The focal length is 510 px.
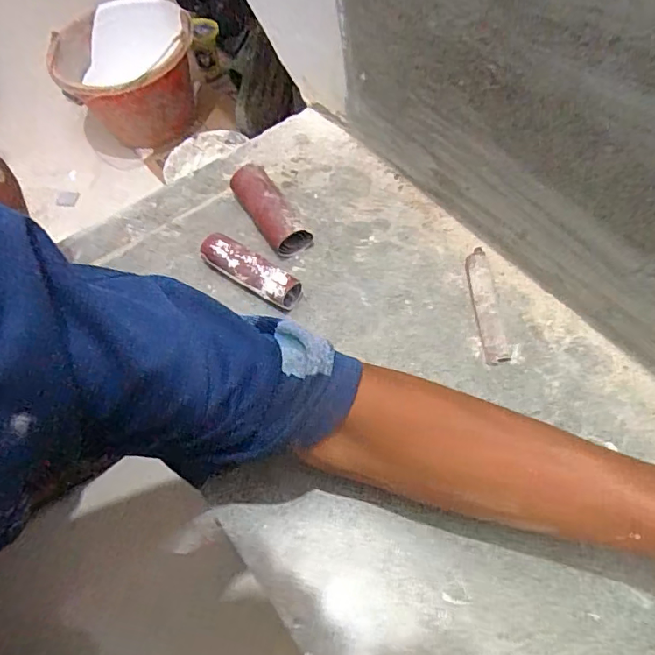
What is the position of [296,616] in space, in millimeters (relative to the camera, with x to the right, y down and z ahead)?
(-19, 179, 316)

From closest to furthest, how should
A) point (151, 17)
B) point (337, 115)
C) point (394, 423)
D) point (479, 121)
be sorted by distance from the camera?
point (394, 423) → point (479, 121) → point (337, 115) → point (151, 17)

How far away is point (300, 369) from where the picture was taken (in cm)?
27.9

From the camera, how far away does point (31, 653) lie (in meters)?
0.528

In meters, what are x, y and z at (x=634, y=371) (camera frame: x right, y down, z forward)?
(0.235, 0.034, 0.392)

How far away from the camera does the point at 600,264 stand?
367 mm

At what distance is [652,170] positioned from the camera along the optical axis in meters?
0.295

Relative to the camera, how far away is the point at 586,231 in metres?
0.359

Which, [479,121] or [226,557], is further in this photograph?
[226,557]

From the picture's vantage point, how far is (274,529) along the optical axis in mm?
343

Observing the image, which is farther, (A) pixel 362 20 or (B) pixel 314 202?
(B) pixel 314 202

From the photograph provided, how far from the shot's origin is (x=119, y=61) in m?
0.961

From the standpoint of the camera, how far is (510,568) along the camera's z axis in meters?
0.325

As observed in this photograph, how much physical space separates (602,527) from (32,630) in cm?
57.4

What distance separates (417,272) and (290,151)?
0.688 ft

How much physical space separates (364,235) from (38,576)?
51.4 cm

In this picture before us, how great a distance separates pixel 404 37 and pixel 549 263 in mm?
217

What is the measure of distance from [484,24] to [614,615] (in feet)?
1.256

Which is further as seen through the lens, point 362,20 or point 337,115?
point 337,115

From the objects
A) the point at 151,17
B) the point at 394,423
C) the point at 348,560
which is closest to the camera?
the point at 394,423

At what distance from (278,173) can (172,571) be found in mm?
466

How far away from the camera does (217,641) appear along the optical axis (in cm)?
56.2

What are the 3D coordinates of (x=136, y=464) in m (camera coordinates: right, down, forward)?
(-0.235, 0.168, 0.630)
